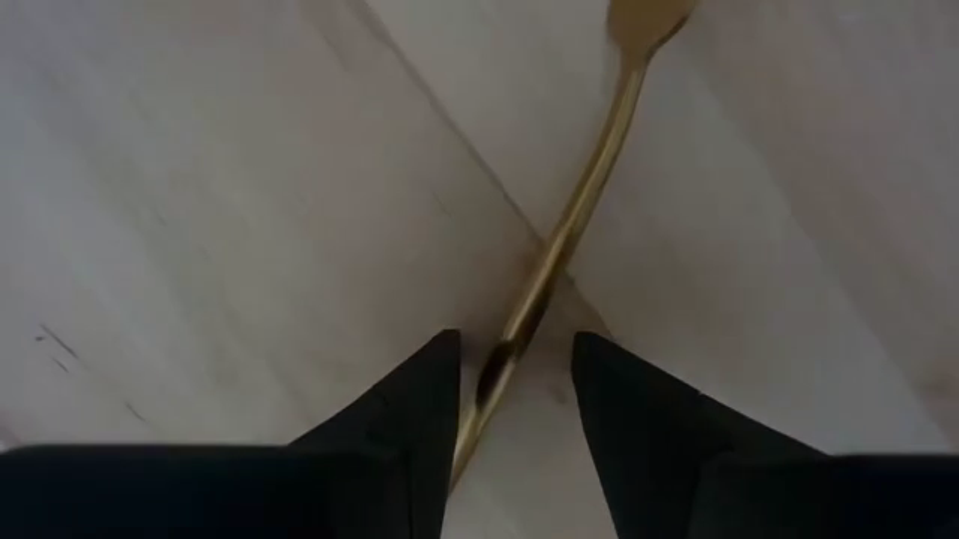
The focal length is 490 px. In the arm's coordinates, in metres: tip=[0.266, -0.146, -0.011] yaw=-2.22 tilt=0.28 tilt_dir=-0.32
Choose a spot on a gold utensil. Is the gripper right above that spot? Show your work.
Gold utensil: pixel (562, 247)
Where the gripper would land: (527, 355)
Offset right in the image ≈ 0.007 m
Offset up in the image ≈ 0.025 m
Image right, in the arm's axes = (cos(yaw), sin(yaw)) = (cos(-2.22), sin(-2.22)) = (-0.605, -0.797)
Image up, in the arm's axes = (-sin(yaw), cos(yaw)) = (0.797, -0.605)
Move = offset right × image right + offset up × image up = 0.007 × (-0.605, -0.797) + 0.025 × (0.797, -0.605) = (0.016, -0.021) m
New position = tip + move = (0.266, -0.146) + (0.016, -0.021) = (0.282, -0.167) m
Length of the move = √(0.016² + (-0.021)²) = 0.026 m
Lined up (within 0.02 m)? 0.026 ≥ 0.02, so no
